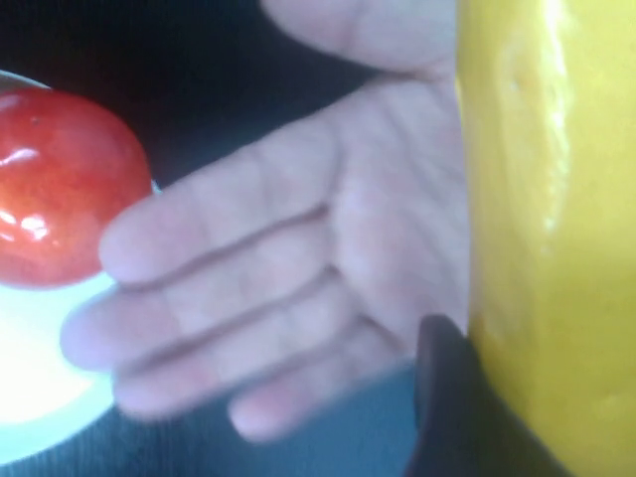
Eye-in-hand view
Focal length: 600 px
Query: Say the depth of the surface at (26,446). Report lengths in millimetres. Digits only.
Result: 295
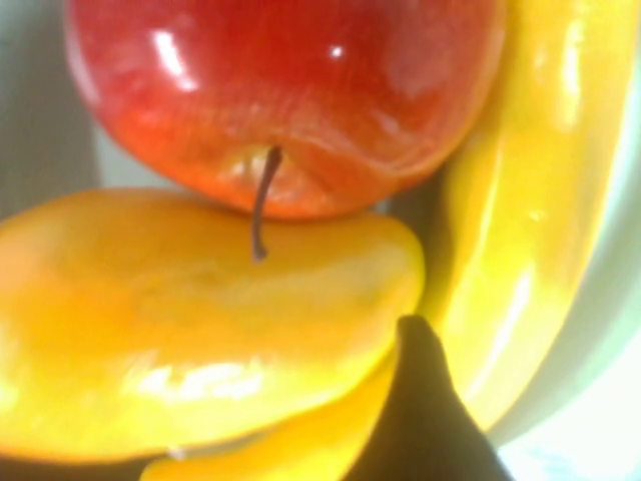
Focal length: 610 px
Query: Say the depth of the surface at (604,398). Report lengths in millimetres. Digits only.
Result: 195
